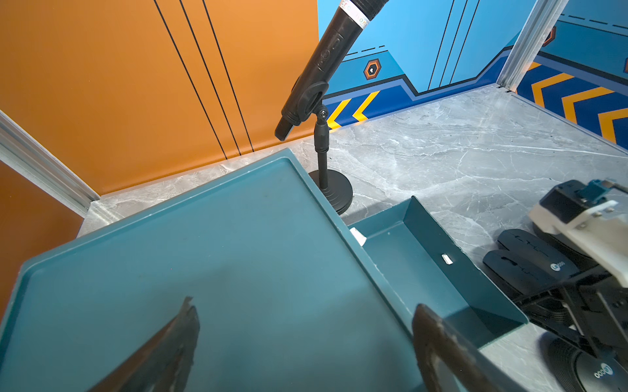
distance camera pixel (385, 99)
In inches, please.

Maybe 24.1 inches.

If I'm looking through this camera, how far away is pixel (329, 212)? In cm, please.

Approximately 14.9 centimetres.

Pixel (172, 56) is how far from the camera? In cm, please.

About 41.0 centimetres.

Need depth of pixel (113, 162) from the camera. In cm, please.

Pixel (113, 162) sits about 50.6 centimetres away.

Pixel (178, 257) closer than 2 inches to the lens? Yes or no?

No

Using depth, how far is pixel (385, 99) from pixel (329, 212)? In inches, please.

Close to 22.3 inches.

